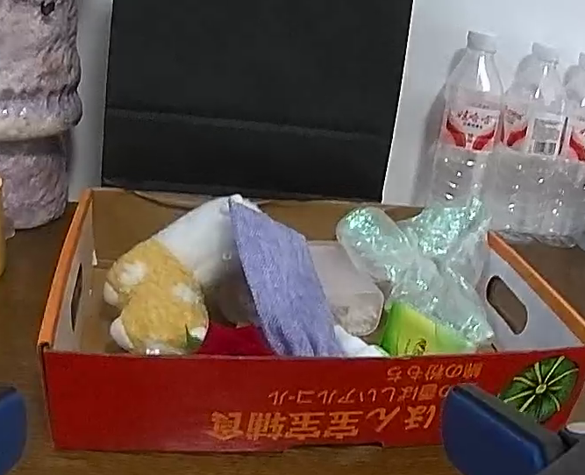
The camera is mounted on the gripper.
Between the spot at (146, 56) and the yellow plush toy near (159, 295), what's the distance (inches)? Leave out the unit. -> 9.1
Any idea how far the spot at (0, 11) is from the red cardboard box near (312, 414) (inches)? Leave out the unit. -> 16.1
Need to know if the red cardboard box near (312, 414) is further from the camera than the small green packet near (422, 330). (yes/no) -> no
farther from camera: the spot at (0, 11) than the yellow plush toy near (159, 295)? (yes/no) -> yes
If you measured from the camera, would the spot at (146, 56) or the spot at (92, 12) be closer? -> spot at (146, 56)
